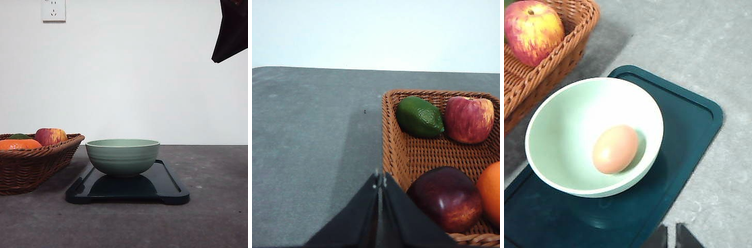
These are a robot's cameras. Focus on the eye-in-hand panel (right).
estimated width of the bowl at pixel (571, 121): 132 mm
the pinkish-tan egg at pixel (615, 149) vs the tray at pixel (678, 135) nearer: the pinkish-tan egg
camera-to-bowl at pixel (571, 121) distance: 341 mm
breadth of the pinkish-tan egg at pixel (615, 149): 56 mm
